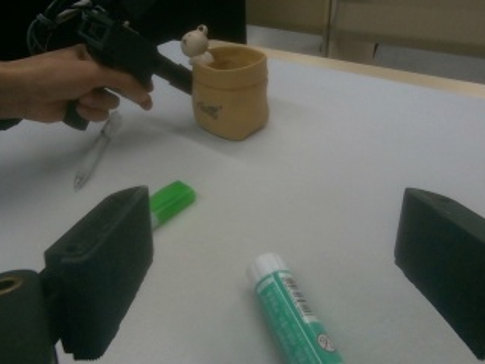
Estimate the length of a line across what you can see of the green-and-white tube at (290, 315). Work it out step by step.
Real size: about 2.3 cm
Edges: (269, 327), (309, 305)
Apparent size = sqrt((309 - 269)^2 + (327 - 305)^2) = 46 px
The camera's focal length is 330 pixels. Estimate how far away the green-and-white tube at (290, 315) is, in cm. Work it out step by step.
Distance = focal length * real size / apparent size = 330 * 2.3 / 46 = 16.5 cm
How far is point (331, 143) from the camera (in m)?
0.33
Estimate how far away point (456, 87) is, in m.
0.45
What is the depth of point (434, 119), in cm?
35.3
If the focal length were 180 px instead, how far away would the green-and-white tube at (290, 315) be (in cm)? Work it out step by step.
Distance = focal length * real size / apparent size = 180 * 2.3 / 46 = 9.0 cm
